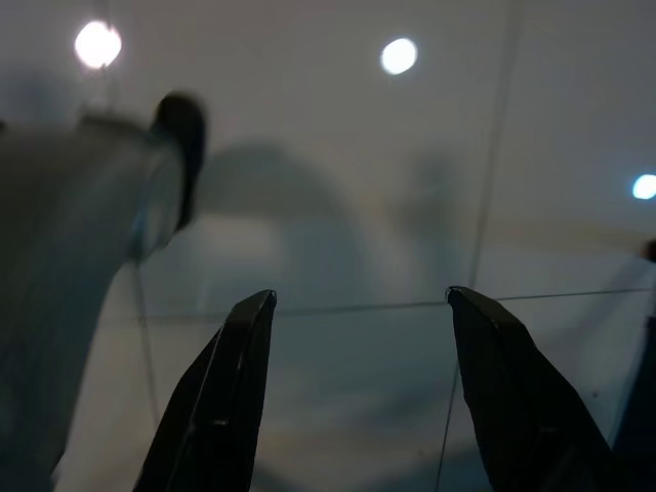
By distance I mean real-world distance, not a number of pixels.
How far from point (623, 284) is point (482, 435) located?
3.094 ft

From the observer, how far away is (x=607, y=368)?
0.88m

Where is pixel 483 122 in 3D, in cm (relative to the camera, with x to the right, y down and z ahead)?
(24.4, -18.6, 65.5)

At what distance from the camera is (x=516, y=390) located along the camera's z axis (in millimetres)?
76

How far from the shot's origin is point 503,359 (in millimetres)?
82

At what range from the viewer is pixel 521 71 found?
25.55 inches

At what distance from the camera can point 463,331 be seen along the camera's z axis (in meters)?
0.10

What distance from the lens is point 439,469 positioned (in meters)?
0.88

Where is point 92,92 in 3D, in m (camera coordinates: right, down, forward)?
(-0.310, -0.194, 0.545)

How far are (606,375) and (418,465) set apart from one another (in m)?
0.44

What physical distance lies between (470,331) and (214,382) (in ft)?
0.20

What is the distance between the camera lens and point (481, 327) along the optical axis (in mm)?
94

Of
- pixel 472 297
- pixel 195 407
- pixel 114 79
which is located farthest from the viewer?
pixel 114 79

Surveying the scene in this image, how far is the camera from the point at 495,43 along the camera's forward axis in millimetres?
626

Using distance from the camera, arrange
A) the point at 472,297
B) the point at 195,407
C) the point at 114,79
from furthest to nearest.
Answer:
the point at 114,79, the point at 472,297, the point at 195,407

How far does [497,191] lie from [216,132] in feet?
1.50

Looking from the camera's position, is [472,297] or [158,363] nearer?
[472,297]

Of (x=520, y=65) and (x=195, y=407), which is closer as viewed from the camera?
(x=195, y=407)

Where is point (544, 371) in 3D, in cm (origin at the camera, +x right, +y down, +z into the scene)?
(4.1, 2.5, 7.8)

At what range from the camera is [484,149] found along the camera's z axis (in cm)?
66.7

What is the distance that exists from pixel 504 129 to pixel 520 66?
0.319 feet

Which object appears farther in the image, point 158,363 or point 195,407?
point 158,363

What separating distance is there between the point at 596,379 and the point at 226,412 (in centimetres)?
102.9
